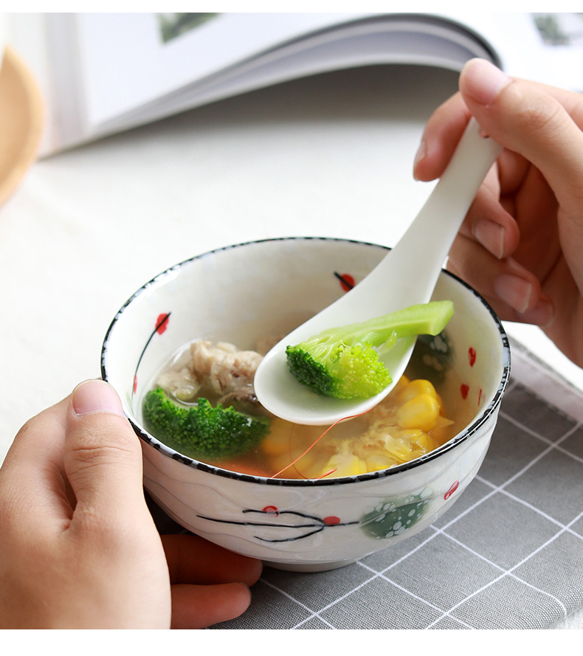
* **sensor-to-corn kernel at <345, 465> distance:** 26.5 cm
* **real length of the corn kernel at <345, 465>:** 1.1 cm
* **length of the broccoli floret at <358, 352>:** 4.8 cm
* **sensor-to-ceramic spoon at <383, 289> distance:** 30.7 cm
* **the ceramic spoon at <383, 289> → the corn kernel at <345, 465> length:** 6.5 cm
* **the broccoli floret at <358, 352> observed depth:** 27.6 cm
